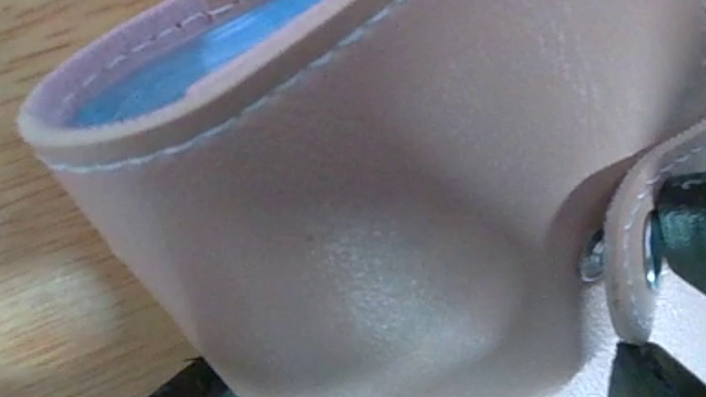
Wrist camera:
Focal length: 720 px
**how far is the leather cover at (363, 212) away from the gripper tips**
Approximately 38 millimeters.

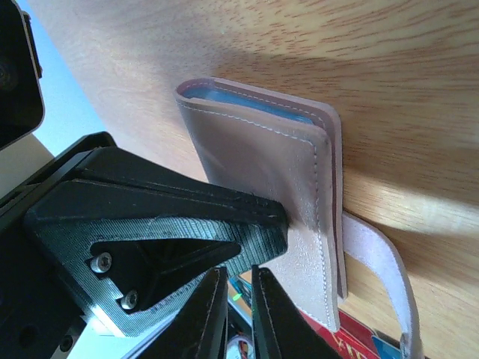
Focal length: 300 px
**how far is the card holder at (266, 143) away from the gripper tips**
Approximately 45 millimeters.

